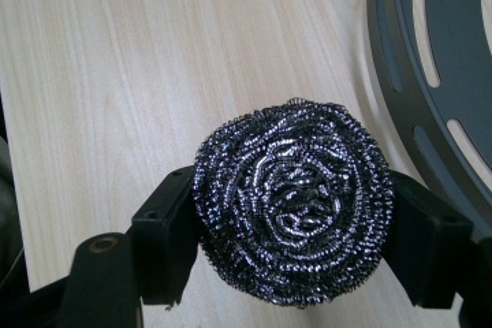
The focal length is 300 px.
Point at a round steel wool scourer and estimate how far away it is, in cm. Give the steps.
Position in the image: (294, 187)
Edges: (264, 110), (325, 301)
Size in pixels = sqrt((325 - 264)^2 + (301 - 110)^2) = 201 px
Actual size ≈ 4.6 cm
Distance from the camera = focal length * actual size / size in pixels = 300 * 4.6 / 201 = 6.9 cm
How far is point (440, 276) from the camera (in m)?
0.07
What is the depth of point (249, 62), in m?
0.18
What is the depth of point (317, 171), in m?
0.06
